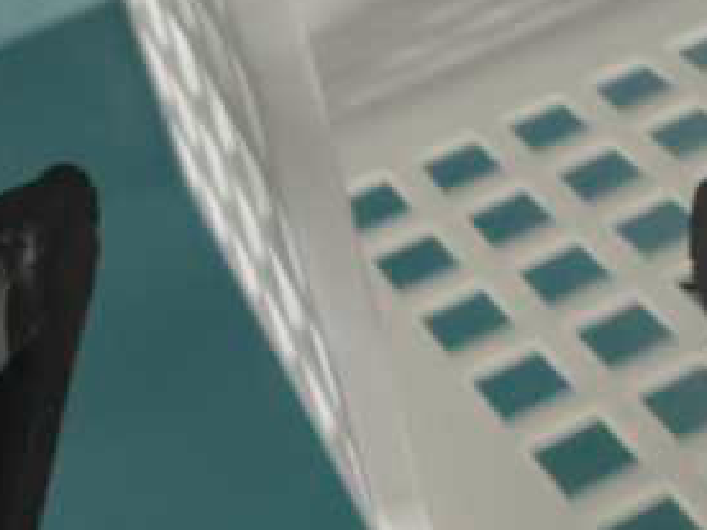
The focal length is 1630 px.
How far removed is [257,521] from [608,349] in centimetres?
10.4

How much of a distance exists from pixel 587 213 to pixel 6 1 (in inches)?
3.47

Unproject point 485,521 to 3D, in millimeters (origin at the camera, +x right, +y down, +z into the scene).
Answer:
(16, 30, 194)

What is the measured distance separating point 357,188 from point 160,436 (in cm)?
5.9

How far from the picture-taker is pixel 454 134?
0.255 metres

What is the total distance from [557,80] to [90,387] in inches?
3.55

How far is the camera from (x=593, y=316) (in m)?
0.218

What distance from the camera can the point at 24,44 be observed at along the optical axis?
9.25 inches

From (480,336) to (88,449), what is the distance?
8.4 cm

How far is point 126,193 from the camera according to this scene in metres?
0.254

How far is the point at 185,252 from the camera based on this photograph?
0.263 metres

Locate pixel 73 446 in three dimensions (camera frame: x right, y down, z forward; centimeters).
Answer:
(-4.6, 3.0, 27.3)

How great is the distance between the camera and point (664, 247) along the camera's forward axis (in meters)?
0.225

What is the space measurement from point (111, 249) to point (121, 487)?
0.047 meters

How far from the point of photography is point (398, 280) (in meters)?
0.234

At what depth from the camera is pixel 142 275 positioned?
0.262 m

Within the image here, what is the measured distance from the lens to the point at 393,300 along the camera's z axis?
0.757 feet

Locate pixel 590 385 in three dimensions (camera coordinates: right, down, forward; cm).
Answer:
(3.0, 1.5, 20.8)
